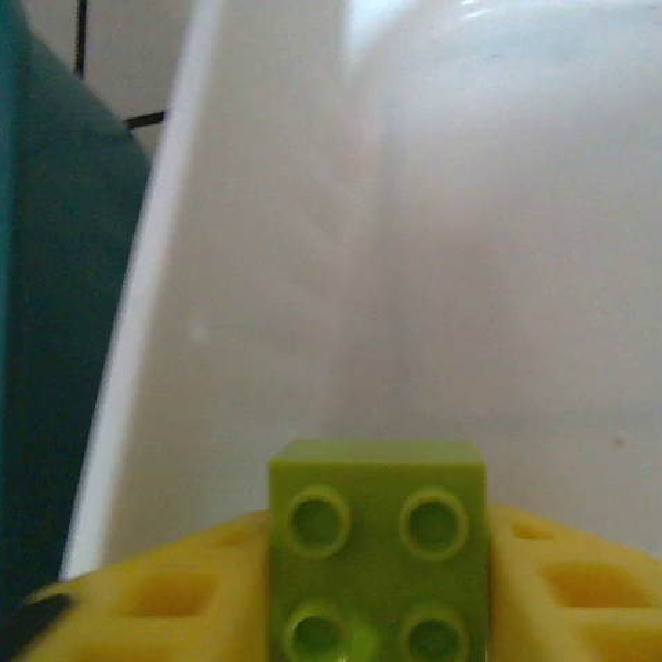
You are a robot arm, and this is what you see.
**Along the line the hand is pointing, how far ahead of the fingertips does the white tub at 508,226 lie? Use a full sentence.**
Along where the gripper points, the separation between its tips and the white tub at 508,226 is 6.4 cm.

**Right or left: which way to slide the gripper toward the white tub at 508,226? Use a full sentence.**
The side of the gripper that the white tub at 508,226 is on is the right.

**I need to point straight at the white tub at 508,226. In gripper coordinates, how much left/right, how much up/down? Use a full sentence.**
Aligning the claw with the white tub at 508,226 in gripper coordinates takes 3.3 cm right and 3.7 cm up.

